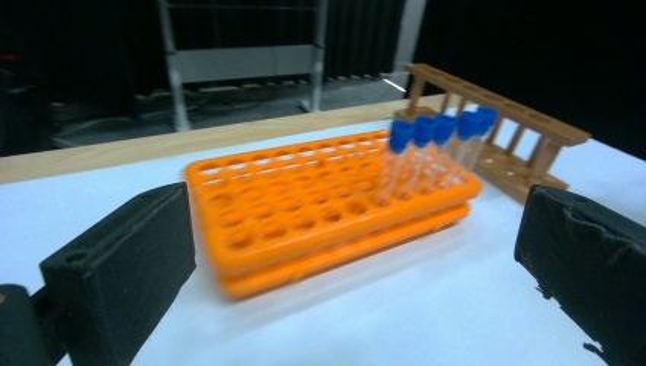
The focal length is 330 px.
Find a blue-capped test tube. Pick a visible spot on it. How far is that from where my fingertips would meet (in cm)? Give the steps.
Where the fingertips would meet: at (351, 205), depth ≈ 11.4 cm
Blue-capped test tube: at (402, 128), depth ≈ 23.4 cm
Forward = object depth - fingertip depth = 23.4 - 11.4 = 12.0 cm
Right of the fingertips ≈ 4.7 cm
Down from the fingertips ≈ -4.6 cm
Distance = √(forward² + right² + down²) = √(12.0² + 4.7² + (-4.6)²) = 13.7 cm
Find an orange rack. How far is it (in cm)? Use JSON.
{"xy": [293, 220], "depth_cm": 24.0}
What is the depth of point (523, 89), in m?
1.121
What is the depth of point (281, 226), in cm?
23.4
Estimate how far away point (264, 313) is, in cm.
23.0
